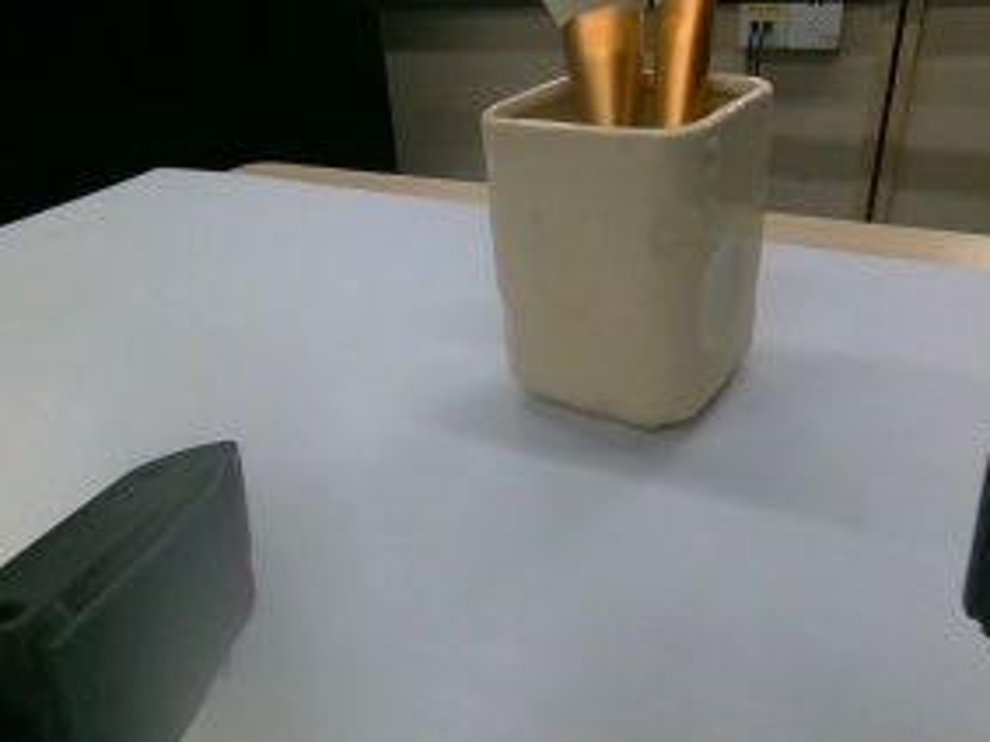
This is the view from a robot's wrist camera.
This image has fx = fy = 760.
<question>Which of the gold handles or the cup has the larger y coordinate if y increases upward in the image?
(A) the gold handles
(B) the cup</question>
<answer>(A) the gold handles</answer>
<question>If a horizontal line swept down the image from its top edge, which would it touch first, the gold handles or the cup?
(A) the cup
(B) the gold handles</question>
<answer>(B) the gold handles</answer>
